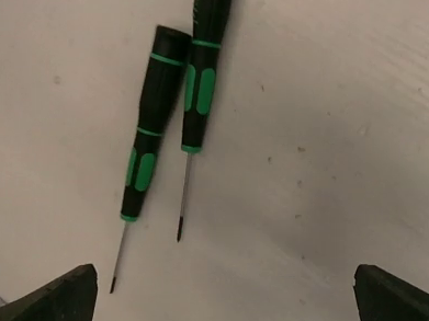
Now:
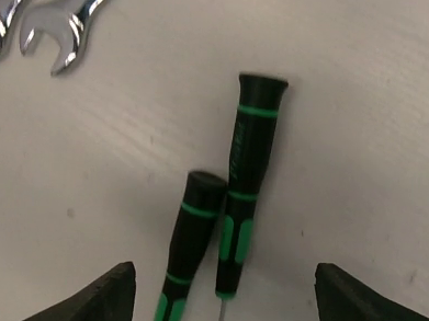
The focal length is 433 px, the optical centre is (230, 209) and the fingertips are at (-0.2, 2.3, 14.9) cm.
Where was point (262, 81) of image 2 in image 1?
out of view
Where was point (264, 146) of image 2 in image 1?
out of view
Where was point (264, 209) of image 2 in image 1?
[227, 63]
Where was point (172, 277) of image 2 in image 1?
[142, 130]
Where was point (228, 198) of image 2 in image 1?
[192, 48]
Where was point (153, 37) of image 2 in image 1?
out of view
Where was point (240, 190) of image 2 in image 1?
[203, 37]
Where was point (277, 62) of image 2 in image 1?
out of view
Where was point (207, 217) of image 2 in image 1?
[173, 65]
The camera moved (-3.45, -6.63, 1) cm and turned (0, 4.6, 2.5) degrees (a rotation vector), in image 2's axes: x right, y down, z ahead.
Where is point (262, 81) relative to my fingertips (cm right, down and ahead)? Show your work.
Match in image 1: out of view, so can't triangulate
Depth by eye: about 16.3 cm
Right of the camera = (x - centre x) * depth / focal length = (262 - 230) * 16.3 / 433 = 1.2 cm
Down from the camera = (y - centre y) * depth / focal length = (81 - 209) * 16.3 / 433 = -4.8 cm
From the fingertips = (right, down, depth) - fingertips = (1.2, -4.8, 16.3) - (-0.2, 2.3, 14.9) = (1.4, -7.1, 1.4) cm
Is that point where the fingertips would close? no
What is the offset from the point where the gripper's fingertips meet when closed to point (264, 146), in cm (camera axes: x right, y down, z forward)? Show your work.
Match in image 1: out of view, so can't triangulate
Depth by eye: about 17.0 cm
Right of the camera = (x - centre x) * depth / focal length = (264 - 230) * 17.0 / 433 = 1.3 cm
Down from the camera = (y - centre y) * depth / focal length = (146 - 209) * 17.0 / 433 = -2.5 cm
From the fingertips = (right, down, depth) - fingertips = (1.3, -2.5, 17.0) - (-0.2, 2.3, 14.9) = (1.5, -4.8, 2.1) cm
Is that point where the fingertips would close? no
